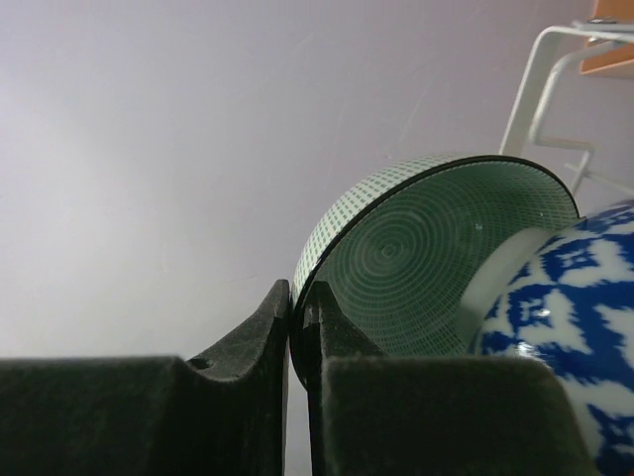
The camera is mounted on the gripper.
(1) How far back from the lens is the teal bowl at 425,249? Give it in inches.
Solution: Roughly 6.0in.
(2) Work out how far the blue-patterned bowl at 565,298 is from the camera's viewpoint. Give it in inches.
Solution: I'd say 3.3in.
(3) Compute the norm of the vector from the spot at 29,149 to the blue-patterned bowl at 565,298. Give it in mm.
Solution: Looks like 569mm.
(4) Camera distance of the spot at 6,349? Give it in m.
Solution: It's roughly 0.574m from the lens.
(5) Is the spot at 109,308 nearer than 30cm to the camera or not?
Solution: no
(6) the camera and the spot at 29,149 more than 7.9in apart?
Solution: yes
